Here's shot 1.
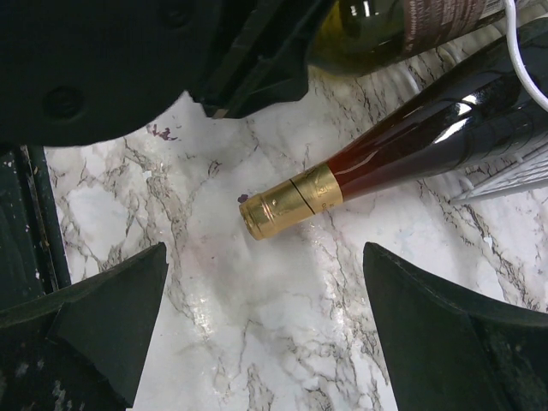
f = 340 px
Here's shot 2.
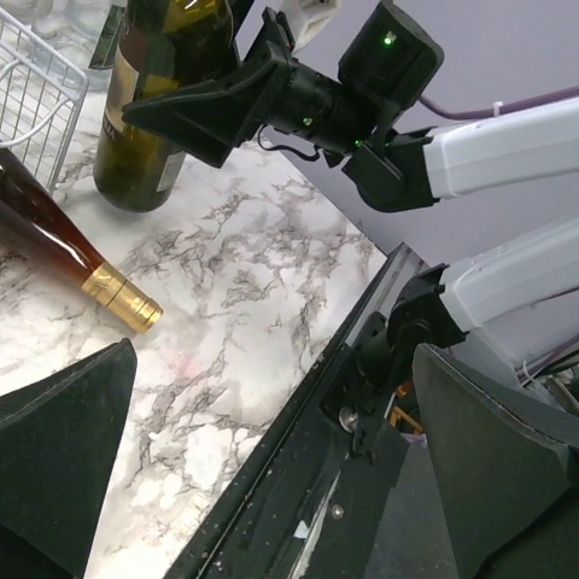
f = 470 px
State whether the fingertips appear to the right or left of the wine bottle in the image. right
